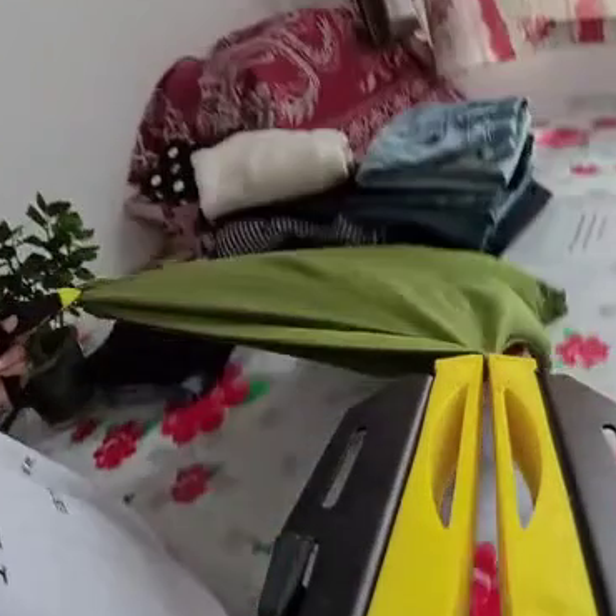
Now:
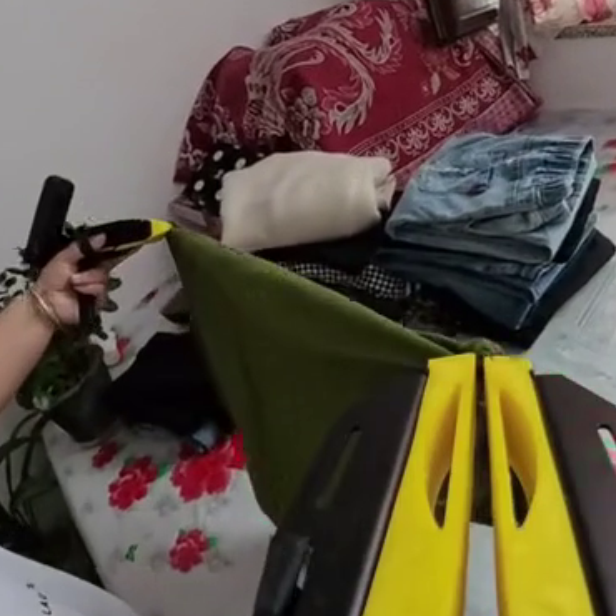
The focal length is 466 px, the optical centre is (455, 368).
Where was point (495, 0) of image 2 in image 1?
[419, 7]
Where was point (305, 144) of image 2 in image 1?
[264, 128]
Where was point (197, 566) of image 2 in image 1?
[202, 495]
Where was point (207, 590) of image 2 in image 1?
[215, 513]
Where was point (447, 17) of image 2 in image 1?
[379, 22]
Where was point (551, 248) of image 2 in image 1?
[505, 177]
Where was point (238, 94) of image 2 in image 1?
[191, 95]
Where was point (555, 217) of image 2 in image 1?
[505, 152]
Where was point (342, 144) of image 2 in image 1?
[296, 128]
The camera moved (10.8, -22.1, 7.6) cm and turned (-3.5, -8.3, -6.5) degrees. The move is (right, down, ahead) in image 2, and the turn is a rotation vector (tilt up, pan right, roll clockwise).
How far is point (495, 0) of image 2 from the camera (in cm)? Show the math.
Same point in image 1: (419, 7)
Lens distortion: too large to triangulate
Depth: about 155.9 cm
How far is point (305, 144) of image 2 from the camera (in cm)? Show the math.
Same point in image 1: (264, 128)
Lens distortion: too large to triangulate
Depth: about 124.1 cm
